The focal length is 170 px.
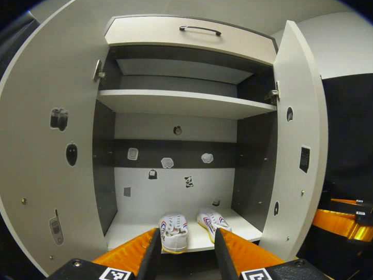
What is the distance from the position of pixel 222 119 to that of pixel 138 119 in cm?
31.5

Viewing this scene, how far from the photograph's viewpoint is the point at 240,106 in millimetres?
429

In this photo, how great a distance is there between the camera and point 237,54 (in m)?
0.392

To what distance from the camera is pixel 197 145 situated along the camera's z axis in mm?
620

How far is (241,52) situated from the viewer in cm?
38.9

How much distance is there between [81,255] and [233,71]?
68.8 centimetres

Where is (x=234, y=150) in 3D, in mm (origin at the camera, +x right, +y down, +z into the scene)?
(192, 45, 640)

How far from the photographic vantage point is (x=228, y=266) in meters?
0.069

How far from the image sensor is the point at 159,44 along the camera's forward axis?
14.31 inches

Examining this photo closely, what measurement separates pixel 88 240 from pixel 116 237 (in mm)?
177

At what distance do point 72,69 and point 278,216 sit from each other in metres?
0.549

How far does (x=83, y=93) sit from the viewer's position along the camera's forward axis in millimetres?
253

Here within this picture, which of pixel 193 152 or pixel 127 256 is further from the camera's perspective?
pixel 193 152

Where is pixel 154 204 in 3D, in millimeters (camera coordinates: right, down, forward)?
(-127, 283, 590)

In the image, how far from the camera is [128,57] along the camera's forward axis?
419 millimetres

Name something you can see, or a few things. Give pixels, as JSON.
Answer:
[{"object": "dark handle", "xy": [198, 28]}]

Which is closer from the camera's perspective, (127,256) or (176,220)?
(127,256)

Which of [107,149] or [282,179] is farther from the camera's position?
[107,149]
